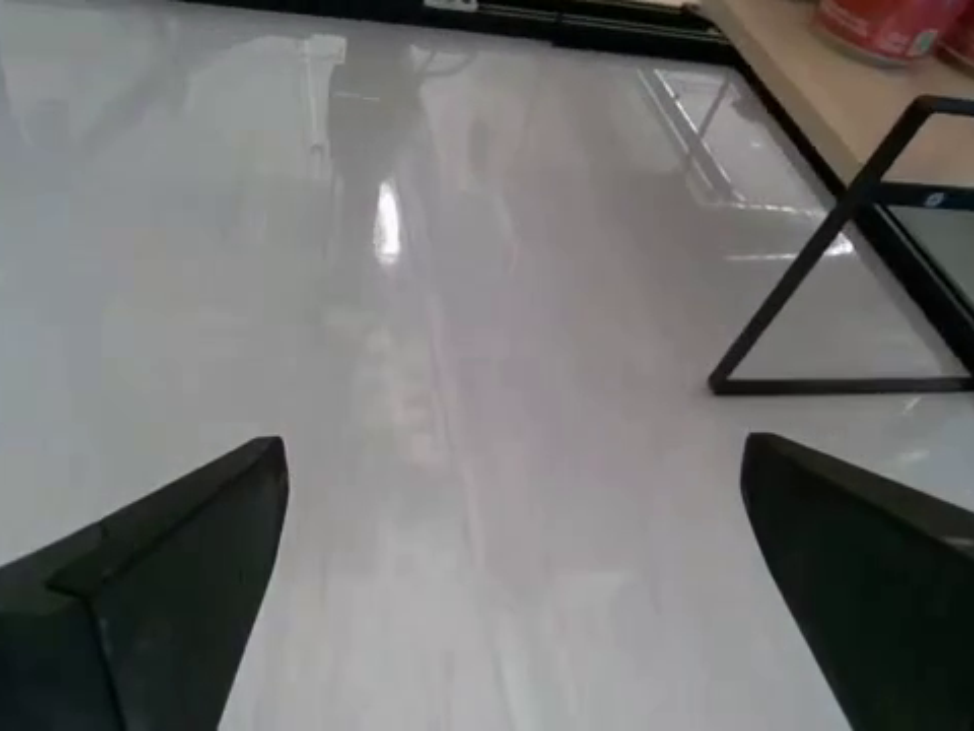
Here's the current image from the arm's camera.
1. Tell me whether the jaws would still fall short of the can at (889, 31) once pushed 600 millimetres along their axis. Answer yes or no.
no
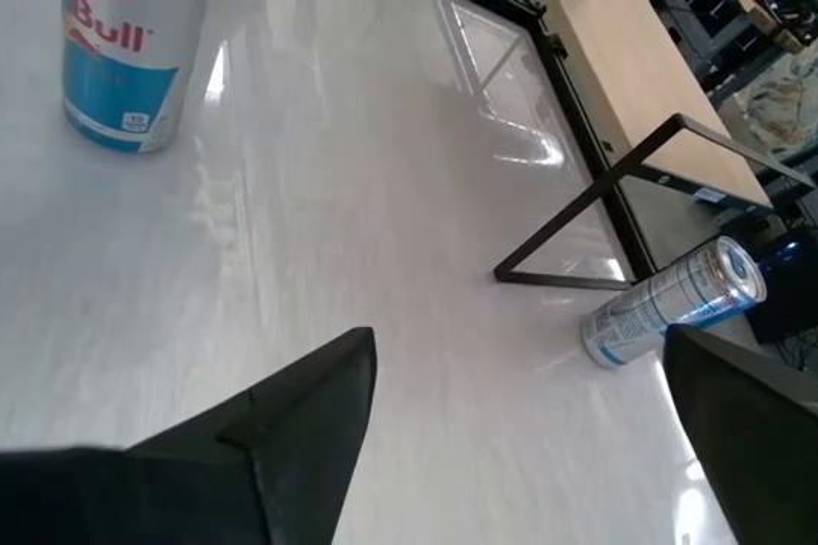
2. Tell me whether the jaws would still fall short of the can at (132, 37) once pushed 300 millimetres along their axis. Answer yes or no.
no
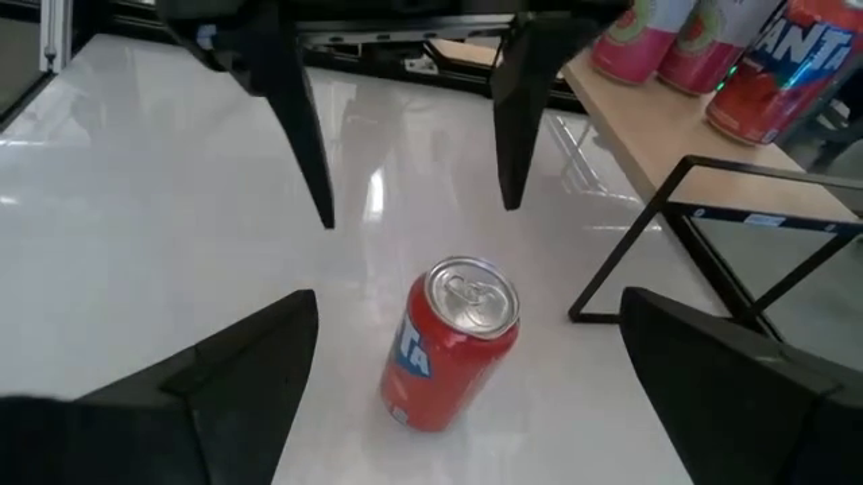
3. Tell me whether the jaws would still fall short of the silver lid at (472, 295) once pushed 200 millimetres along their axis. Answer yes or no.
no
